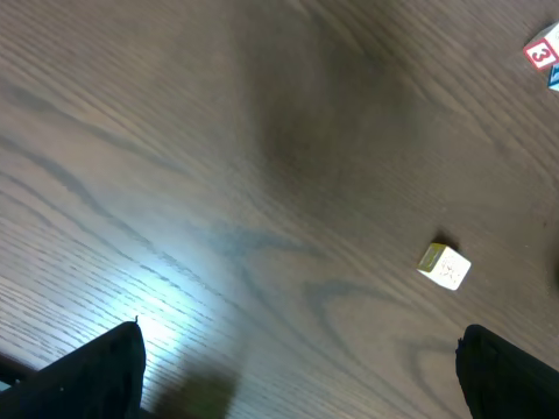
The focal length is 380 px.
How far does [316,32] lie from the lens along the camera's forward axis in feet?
1.141

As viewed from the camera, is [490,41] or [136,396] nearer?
[136,396]

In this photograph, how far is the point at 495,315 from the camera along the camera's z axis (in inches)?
14.53

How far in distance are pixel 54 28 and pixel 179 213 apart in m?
0.183

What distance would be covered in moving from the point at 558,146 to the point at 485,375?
0.404 meters

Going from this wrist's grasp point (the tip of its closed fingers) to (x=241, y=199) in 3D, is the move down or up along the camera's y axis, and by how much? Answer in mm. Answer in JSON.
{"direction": "up", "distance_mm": 43}

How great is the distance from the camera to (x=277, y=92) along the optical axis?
34.3cm

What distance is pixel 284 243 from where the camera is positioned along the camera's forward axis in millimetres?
343

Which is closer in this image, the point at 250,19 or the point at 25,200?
the point at 25,200

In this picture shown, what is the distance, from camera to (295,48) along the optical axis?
34.5cm

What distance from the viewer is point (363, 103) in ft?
1.158

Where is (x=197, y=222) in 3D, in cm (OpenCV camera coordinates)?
(-7.1, 1.2, 33.3)

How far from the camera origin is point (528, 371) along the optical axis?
6.6 centimetres

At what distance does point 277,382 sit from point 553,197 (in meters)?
0.338

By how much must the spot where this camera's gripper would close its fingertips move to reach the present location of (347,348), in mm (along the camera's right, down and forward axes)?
(59, 96, 255)

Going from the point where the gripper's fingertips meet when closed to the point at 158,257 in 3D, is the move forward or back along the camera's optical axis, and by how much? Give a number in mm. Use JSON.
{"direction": "forward", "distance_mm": 234}

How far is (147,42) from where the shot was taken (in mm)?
329

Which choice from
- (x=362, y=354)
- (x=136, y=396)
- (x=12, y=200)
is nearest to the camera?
(x=136, y=396)

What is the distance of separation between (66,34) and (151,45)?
67 mm

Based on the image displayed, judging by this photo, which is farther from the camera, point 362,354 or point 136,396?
point 362,354

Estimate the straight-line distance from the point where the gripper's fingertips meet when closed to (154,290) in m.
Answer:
0.261

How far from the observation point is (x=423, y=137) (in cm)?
36.0

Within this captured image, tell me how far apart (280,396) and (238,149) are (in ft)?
0.741

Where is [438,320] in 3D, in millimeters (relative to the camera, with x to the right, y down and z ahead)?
(156, 109, 361)

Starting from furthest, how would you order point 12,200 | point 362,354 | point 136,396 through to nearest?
point 362,354, point 12,200, point 136,396

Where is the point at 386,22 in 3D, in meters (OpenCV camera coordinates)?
(0.103, -0.180, 0.356)

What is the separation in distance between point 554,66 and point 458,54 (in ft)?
0.348
